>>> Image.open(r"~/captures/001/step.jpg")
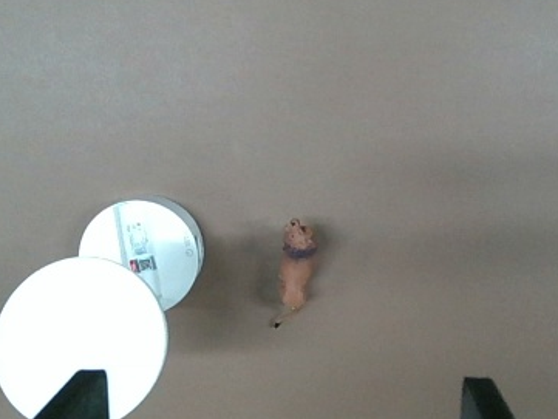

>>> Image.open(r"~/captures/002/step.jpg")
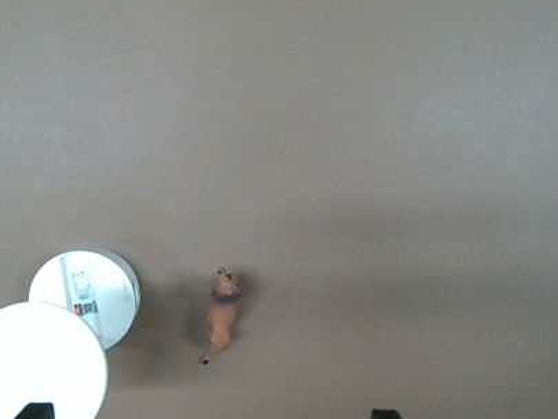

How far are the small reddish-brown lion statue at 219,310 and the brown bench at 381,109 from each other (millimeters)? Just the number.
293

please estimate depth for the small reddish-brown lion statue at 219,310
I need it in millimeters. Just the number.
561

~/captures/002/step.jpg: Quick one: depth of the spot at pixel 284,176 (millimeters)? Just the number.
622

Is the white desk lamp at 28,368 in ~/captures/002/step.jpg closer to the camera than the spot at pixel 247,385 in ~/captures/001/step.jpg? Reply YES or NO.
YES

